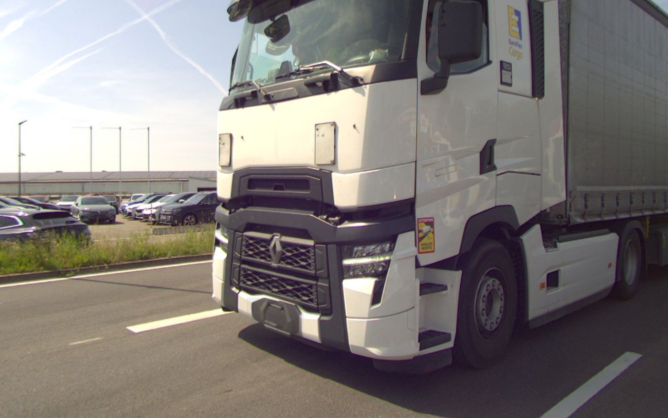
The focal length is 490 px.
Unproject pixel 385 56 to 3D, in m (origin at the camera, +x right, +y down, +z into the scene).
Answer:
(0.37, -1.05, 3.52)

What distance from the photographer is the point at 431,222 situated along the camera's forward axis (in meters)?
3.62

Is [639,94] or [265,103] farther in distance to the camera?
[639,94]

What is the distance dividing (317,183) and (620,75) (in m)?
4.53

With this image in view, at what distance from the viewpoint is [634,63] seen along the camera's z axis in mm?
6591

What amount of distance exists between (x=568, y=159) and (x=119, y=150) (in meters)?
43.3

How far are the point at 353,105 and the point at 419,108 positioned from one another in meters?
0.46

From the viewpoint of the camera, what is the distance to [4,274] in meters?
7.10

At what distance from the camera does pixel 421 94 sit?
3495 millimetres

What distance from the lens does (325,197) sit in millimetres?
3706

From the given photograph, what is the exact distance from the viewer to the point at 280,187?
166 inches

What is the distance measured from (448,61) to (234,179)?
7.11ft

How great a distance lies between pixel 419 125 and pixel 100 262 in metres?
6.82

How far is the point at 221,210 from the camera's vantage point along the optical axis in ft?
15.6

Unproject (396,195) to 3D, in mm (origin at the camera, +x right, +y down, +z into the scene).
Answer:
(423, -92, 3458)

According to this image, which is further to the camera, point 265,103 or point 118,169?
point 118,169

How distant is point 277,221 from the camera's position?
4.12m

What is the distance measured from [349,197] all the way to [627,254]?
5259 millimetres

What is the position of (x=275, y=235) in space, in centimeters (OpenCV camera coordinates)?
(-50, 22, 418)

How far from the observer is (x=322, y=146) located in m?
3.71

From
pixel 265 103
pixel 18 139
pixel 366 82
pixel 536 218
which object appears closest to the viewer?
pixel 366 82

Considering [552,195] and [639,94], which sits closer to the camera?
[552,195]

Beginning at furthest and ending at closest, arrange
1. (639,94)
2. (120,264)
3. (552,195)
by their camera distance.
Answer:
(120,264) → (639,94) → (552,195)
